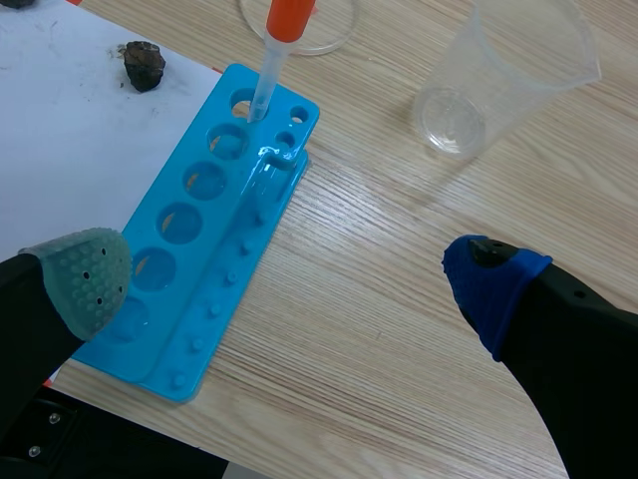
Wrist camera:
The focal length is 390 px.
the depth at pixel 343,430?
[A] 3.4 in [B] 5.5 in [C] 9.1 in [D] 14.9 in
C
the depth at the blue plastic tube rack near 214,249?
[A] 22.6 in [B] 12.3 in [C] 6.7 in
C
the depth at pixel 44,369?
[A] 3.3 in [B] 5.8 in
A
